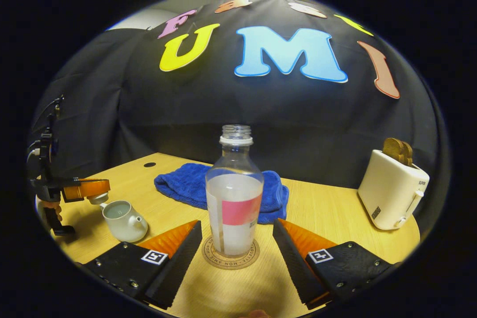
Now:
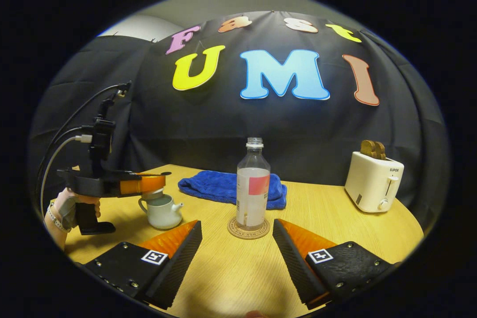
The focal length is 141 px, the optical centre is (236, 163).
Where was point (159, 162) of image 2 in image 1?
[147, 150]
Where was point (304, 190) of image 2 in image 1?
[310, 193]
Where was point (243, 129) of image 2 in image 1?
[238, 113]
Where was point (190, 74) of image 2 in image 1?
[179, 54]
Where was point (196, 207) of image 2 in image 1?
[171, 214]
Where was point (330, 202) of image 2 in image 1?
[340, 211]
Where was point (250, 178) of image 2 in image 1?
[226, 199]
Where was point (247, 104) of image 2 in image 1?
[243, 84]
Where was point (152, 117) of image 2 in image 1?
[140, 103]
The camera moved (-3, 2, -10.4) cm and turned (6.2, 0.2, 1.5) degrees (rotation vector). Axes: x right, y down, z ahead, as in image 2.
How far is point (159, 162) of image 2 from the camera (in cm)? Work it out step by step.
Same point in image 1: (147, 150)
Lens distortion: too large to triangulate
Depth by eye ≈ 79.5 cm
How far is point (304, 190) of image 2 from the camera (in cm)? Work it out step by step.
Same point in image 1: (310, 193)
Lens distortion: too large to triangulate
Depth by eye ≈ 43.1 cm
